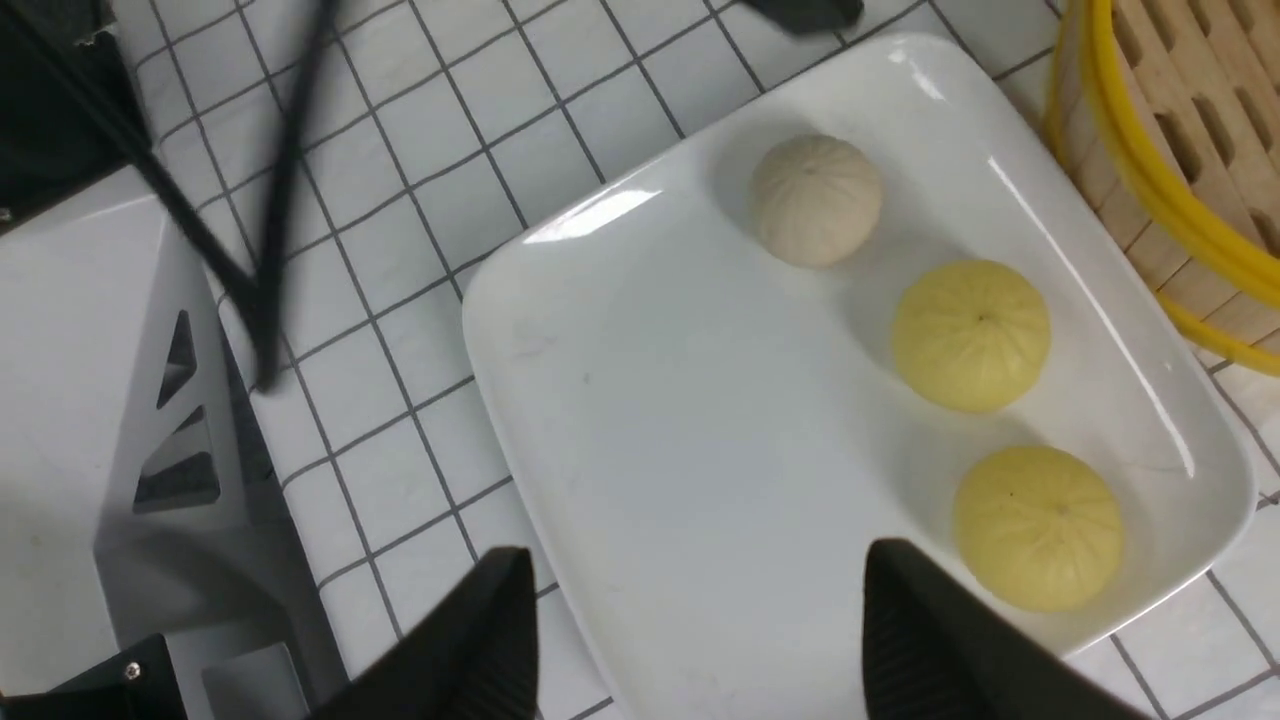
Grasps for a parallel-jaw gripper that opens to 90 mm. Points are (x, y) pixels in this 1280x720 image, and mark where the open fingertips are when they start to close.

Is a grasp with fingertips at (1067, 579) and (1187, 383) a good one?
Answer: No

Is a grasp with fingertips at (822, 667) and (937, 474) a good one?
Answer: No

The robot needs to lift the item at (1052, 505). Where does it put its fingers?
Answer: [[974, 629], [1083, 428]]

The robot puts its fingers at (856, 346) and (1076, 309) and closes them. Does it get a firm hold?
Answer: Yes

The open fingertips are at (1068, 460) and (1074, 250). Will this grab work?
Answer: No

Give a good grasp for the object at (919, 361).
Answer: [[867, 318], [1073, 370]]

